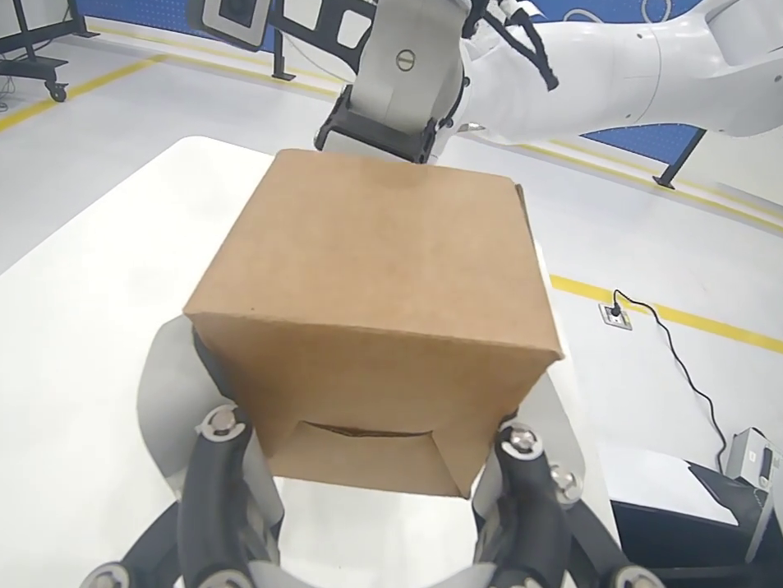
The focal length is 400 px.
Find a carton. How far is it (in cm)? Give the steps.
Position in the image: (374, 287)
Endpoints: (189, 299), (561, 348)
Apparent span = sqrt((561 - 189)^2 + (348 - 299)^2) = 375 px
Physical span ≈ 8.1 cm
Depth = focal length * physical span / apparent span = 400 * 8.1 / 375 = 8.6 cm
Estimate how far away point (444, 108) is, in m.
0.196
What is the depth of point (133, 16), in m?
2.602
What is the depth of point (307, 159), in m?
0.126
